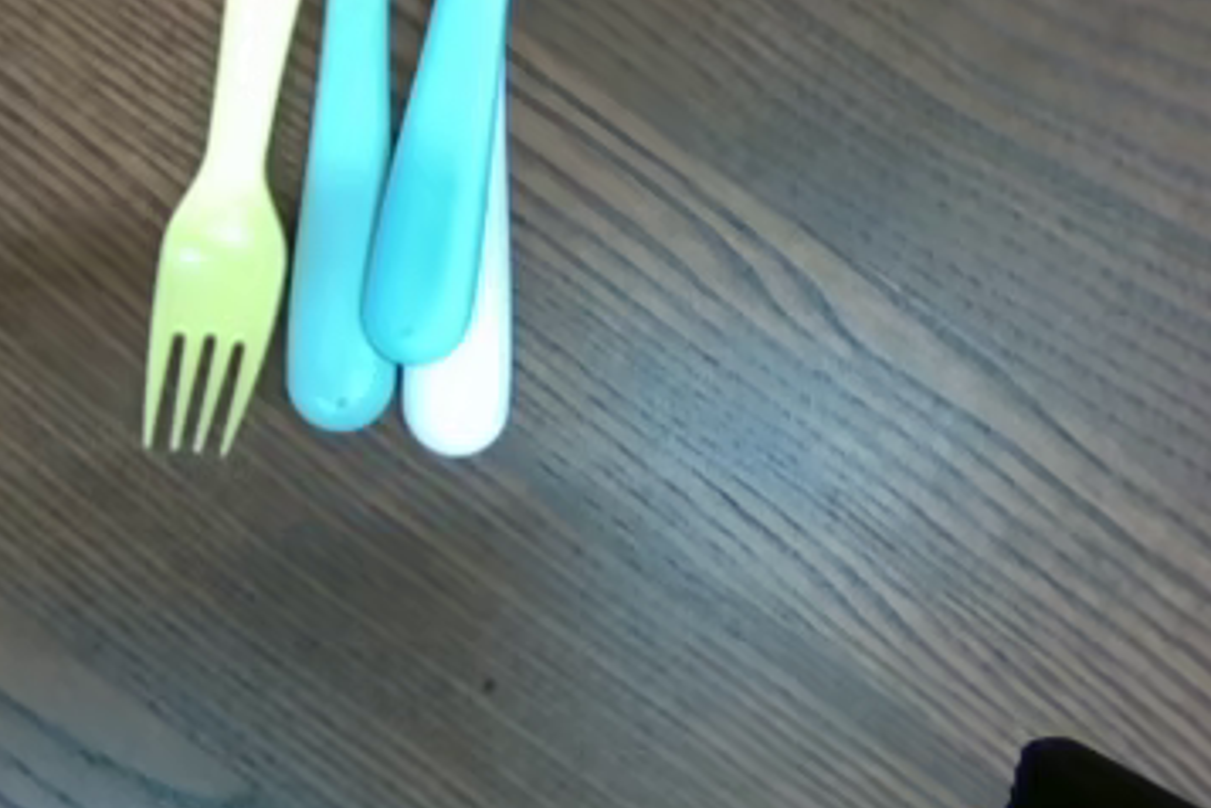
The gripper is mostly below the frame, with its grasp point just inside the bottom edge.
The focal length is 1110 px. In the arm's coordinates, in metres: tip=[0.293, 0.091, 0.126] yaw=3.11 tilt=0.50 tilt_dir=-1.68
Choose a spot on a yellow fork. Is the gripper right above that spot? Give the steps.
Yellow fork: at (218, 269)
Going straight down, the gripper lands at: (442, 577)
Offset right in the picture ≈ -0.046 m
Offset up in the picture ≈ 0.063 m
Picture right, in the arm's axes = (cos(yaw), sin(yaw)) = (cos(3.11), sin(3.11)) = (-1.000, 0.032)
Picture up, in the arm's axes = (-sin(yaw), cos(yaw)) = (-0.032, -1.000)
Move = offset right × picture right + offset up × picture up = -0.046 × (-1.000, 0.032) + 0.063 × (-0.032, -1.000) = (0.044, -0.064) m
Goal = tip + move = (0.293, 0.091) + (0.044, -0.064) = (0.337, 0.027) m
Length of the move = √(0.044² + (-0.064)²) = 0.078 m
Lined up (within 0.02 m)? 0.078 ≥ 0.02, so no
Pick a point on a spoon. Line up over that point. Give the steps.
Spoon: at (459, 385)
Going straight down, the gripper lands at: (442, 577)
Offset right in the picture ≈ 0.003 m
Offset up in the picture ≈ 0.040 m
Picture right, in the arm's axes = (cos(yaw), sin(yaw)) = (cos(3.11), sin(3.11)) = (-1.000, 0.032)
Picture up, in the arm's axes = (-sin(yaw), cos(yaw)) = (-0.032, -1.000)
Move = offset right × picture right + offset up × picture up = 0.003 × (-1.000, 0.032) + 0.040 × (-0.032, -1.000) = (-0.004, -0.040) m
Goal = tip + move = (0.293, 0.091) + (-0.004, -0.040) = (0.289, 0.051) m
Length of the move = √((-0.004)² + (-0.040)²) = 0.040 m
Lined up already (within 0.02 m)? 0.040 ≥ 0.02, so no
